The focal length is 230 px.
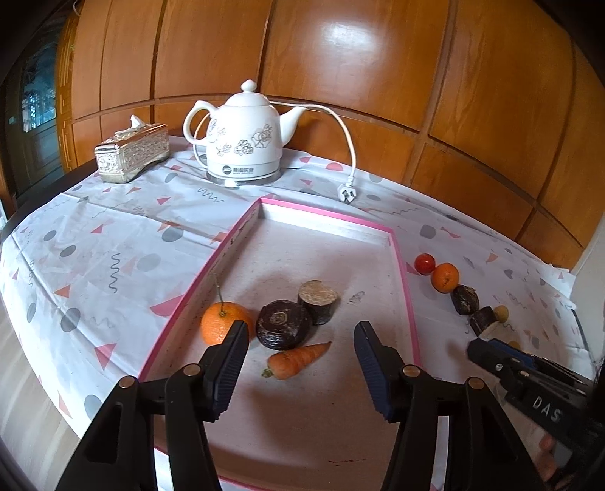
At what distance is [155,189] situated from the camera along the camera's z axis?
1.199 feet

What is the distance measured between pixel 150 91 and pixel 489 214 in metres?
1.047

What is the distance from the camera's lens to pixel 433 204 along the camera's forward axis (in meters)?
0.469

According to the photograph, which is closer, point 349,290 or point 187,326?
point 187,326

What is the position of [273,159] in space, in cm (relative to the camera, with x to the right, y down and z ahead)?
(-5.0, -19.6, 40.4)

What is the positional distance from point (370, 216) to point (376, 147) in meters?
0.217

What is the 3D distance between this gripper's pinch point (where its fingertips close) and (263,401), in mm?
72

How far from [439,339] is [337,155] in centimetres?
44.0

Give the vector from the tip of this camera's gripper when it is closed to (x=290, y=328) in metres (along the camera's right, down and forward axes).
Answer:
(-0.007, 0.014, 0.040)

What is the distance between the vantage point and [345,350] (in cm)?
18.9

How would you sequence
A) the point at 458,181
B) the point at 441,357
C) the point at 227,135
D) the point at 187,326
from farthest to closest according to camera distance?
the point at 458,181 → the point at 227,135 → the point at 441,357 → the point at 187,326

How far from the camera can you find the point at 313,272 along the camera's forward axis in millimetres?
256

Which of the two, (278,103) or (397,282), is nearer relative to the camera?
(397,282)

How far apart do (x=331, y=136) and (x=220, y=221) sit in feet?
1.097

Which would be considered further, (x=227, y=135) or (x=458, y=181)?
(x=458, y=181)

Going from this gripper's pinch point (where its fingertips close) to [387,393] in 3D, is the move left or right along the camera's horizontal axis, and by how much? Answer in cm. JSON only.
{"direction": "right", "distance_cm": 2.9}

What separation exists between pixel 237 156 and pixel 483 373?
0.481 metres

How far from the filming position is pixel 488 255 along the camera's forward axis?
0.350 meters

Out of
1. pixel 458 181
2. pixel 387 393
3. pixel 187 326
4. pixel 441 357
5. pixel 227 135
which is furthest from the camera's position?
pixel 458 181

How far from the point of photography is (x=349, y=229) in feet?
1.032

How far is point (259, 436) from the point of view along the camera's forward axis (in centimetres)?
12.5

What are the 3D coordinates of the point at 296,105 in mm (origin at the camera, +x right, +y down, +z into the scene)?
(-9, -356, 436)

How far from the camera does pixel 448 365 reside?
0.189 m

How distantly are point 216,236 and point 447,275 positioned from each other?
0.301 m

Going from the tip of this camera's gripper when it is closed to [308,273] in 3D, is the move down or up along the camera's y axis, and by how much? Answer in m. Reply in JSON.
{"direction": "up", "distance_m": 0.024}

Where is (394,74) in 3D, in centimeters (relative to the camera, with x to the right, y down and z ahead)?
(19.5, -39.6, 33.6)

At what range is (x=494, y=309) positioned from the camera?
10.38 inches
